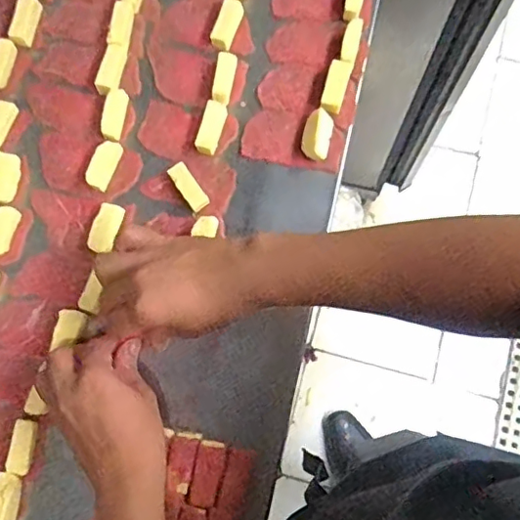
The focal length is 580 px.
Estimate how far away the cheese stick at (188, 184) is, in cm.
53.8
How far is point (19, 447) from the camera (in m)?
0.488
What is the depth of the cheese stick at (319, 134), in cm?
54.7
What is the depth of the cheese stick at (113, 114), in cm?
55.9
